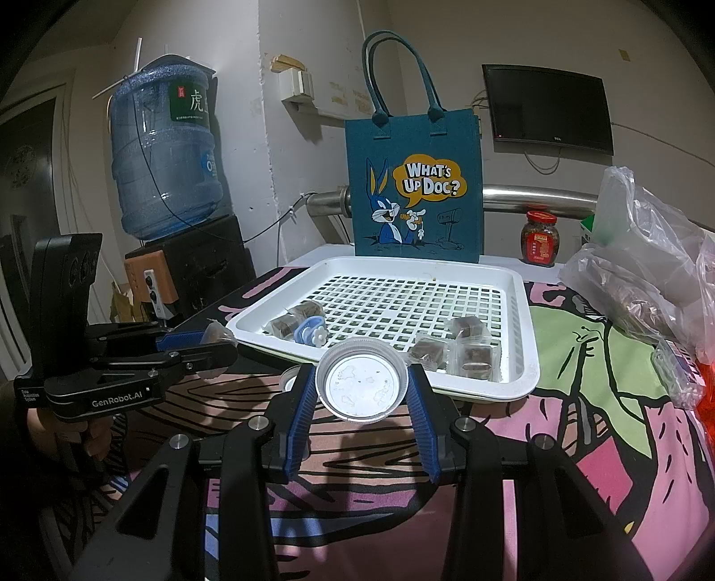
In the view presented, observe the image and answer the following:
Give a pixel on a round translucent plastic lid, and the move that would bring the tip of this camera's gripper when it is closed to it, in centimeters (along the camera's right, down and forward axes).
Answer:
(361, 385), offset (0.0, 0.4, -0.3)

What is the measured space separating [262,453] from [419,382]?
6.5cm

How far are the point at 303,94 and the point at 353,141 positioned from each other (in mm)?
229

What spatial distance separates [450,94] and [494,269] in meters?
1.475

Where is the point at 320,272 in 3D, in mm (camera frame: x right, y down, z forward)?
(-65, -45, 448)

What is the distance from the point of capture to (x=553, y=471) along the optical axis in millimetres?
49

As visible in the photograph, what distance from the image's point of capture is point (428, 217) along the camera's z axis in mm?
496

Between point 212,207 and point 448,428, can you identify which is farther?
point 212,207

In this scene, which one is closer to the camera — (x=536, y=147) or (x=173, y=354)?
(x=173, y=354)

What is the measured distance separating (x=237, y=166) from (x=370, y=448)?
671 mm

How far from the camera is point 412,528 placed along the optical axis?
4.62 inches

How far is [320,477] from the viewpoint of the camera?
0.520 feet

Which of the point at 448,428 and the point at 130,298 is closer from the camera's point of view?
the point at 448,428

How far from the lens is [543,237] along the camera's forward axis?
0.428m

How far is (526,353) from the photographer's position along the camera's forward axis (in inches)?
7.66

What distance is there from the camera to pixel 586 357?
0.211 meters

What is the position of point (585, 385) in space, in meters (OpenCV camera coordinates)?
(0.210, 0.080, 0.181)

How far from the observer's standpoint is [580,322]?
10.54 inches
